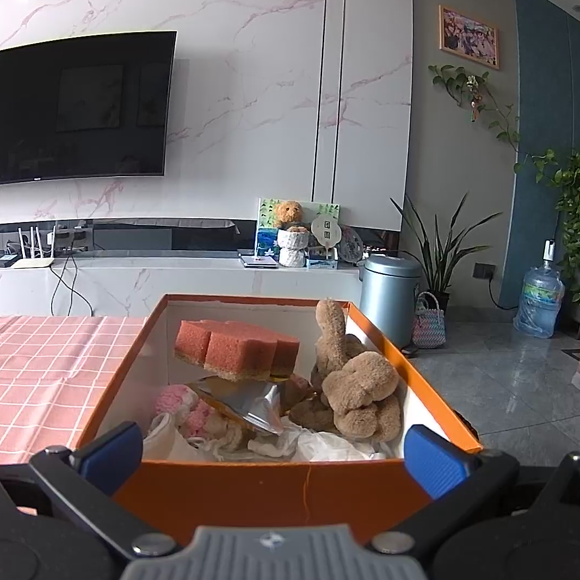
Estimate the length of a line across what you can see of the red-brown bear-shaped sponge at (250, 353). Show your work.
Physical size: about 10.7 cm
Edges: (177, 337), (295, 364)
Size in the image = sqrt((295 - 177)^2 + (364 - 337)^2) = 121 px
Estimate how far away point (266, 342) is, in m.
0.32
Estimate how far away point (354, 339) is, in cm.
36.3
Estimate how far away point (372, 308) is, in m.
1.65
